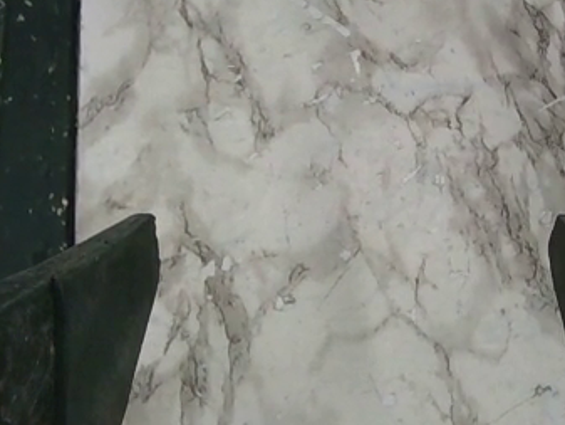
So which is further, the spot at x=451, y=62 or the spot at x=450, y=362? spot at x=451, y=62
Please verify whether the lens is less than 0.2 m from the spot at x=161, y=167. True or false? false
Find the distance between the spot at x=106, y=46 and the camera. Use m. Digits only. 0.439
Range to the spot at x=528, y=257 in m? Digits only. 0.376
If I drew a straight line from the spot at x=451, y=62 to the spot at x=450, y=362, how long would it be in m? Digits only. 0.189
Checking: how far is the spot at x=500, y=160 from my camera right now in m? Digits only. 0.396
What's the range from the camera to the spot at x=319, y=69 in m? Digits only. 0.423
